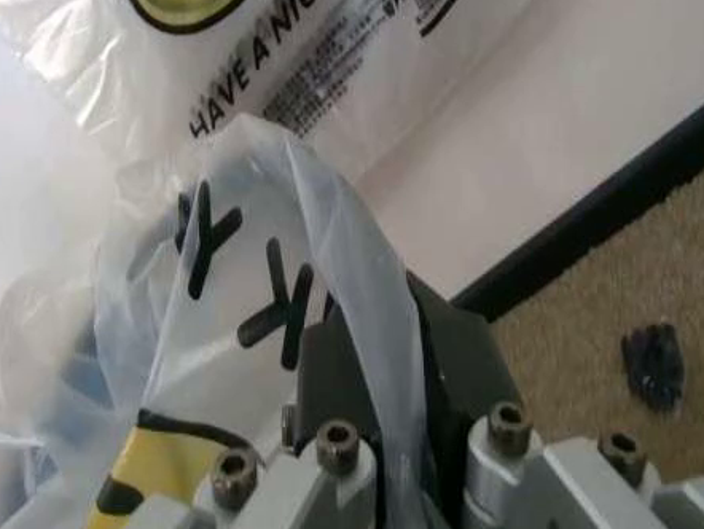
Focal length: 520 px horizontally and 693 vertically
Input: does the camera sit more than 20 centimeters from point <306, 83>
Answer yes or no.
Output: Yes
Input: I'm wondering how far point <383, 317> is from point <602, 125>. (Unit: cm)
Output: 40.9
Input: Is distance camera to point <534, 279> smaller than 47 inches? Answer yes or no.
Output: Yes
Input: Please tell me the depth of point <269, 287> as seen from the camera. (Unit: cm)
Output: 13.8
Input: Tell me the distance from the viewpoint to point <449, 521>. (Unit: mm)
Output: 97
